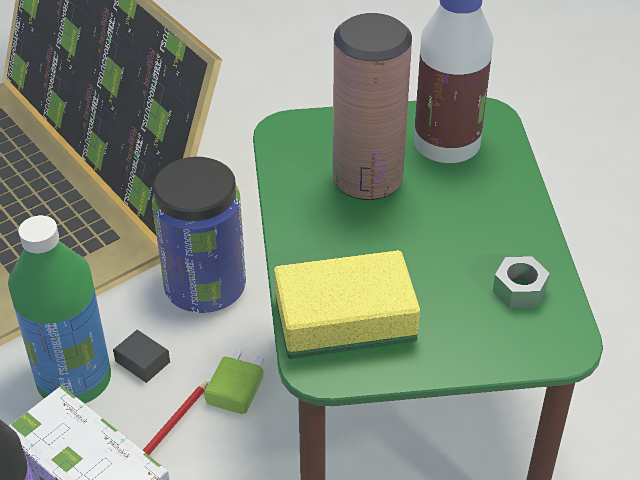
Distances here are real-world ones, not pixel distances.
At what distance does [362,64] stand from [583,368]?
9.66 inches

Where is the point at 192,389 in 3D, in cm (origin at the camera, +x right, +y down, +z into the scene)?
(-11.5, 13.5, 105.1)

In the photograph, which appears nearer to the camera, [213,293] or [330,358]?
[330,358]

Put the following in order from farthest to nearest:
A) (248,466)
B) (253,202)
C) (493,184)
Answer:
(253,202) → (248,466) → (493,184)

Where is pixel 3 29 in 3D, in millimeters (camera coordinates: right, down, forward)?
(-394, -262, 1449)

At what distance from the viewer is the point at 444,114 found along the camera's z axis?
33.82 inches

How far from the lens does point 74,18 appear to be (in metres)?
1.213

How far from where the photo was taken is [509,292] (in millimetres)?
778

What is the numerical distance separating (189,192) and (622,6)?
0.719 metres

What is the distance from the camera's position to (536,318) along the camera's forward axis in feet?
2.558

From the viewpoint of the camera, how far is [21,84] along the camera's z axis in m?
1.320

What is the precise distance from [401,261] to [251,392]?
304 mm

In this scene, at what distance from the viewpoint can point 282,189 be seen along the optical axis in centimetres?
87.1

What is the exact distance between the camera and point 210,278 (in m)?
1.077

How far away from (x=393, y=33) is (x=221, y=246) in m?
0.339

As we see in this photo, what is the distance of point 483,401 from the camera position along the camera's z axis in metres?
1.041

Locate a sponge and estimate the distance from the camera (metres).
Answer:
(346,304), 0.746 metres

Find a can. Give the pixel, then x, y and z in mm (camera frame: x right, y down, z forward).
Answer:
(370, 104), at (34, -92, 794)

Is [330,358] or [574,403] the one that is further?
[574,403]
